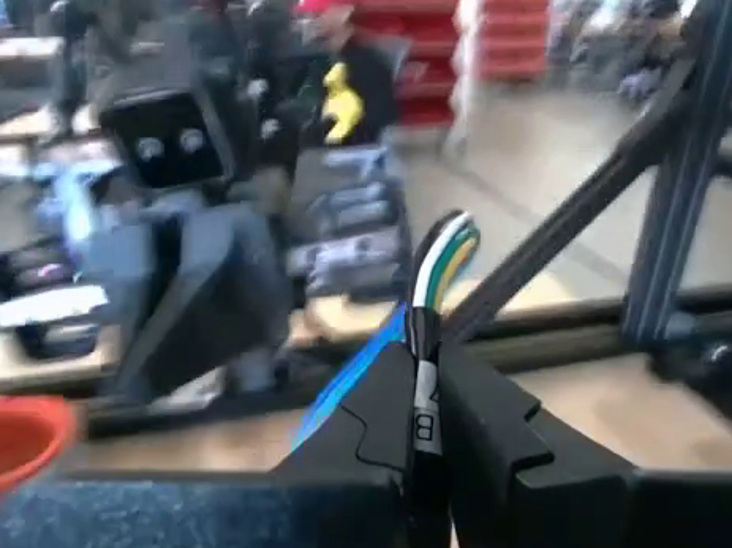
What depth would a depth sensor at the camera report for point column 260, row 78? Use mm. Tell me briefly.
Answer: Around 260 millimetres.
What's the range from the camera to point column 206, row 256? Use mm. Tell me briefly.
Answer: Its depth is about 195 millimetres.
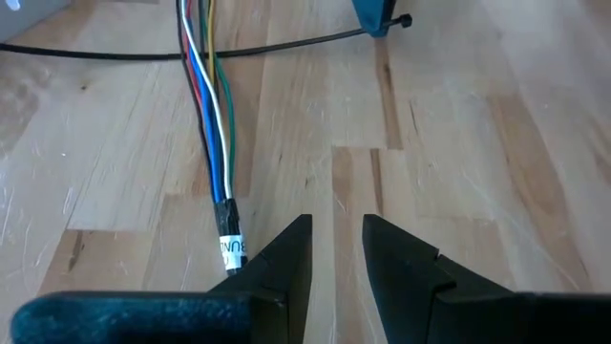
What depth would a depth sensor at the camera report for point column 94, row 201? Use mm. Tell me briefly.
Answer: Around 160 millimetres.
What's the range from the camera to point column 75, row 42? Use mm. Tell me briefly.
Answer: Its depth is about 215 millimetres.
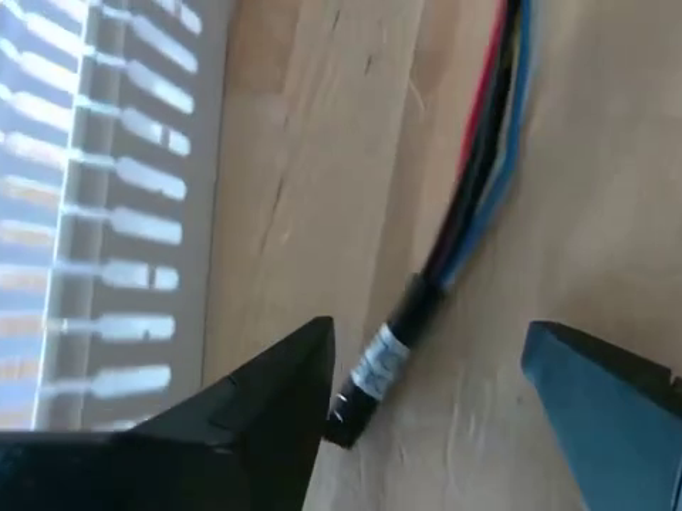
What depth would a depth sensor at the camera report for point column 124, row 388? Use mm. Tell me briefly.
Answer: Around 119 millimetres.
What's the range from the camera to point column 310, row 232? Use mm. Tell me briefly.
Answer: Its depth is about 140 millimetres.
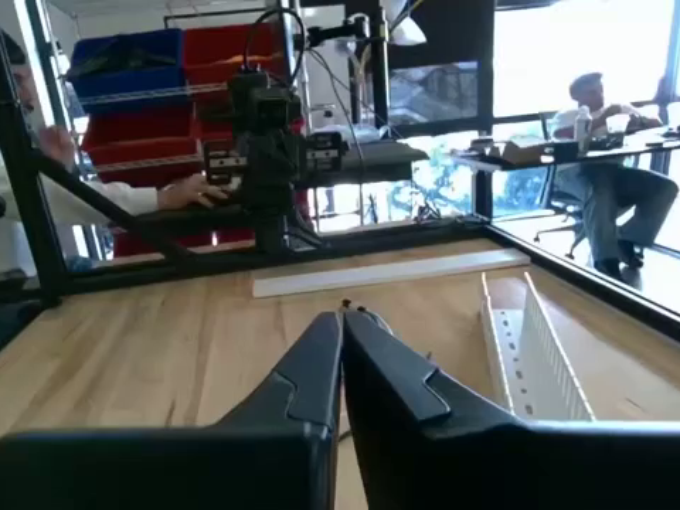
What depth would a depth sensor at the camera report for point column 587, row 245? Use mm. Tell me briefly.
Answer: Around 2576 millimetres.
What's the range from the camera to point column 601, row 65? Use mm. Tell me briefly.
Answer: Its depth is about 3471 millimetres.
